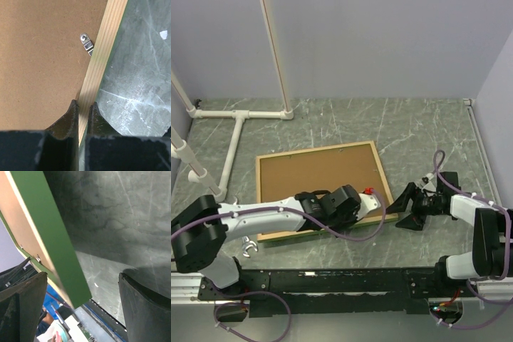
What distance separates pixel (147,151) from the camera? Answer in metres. 0.031
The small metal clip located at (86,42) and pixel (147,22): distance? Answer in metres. 0.073
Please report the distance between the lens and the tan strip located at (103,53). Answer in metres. 0.135
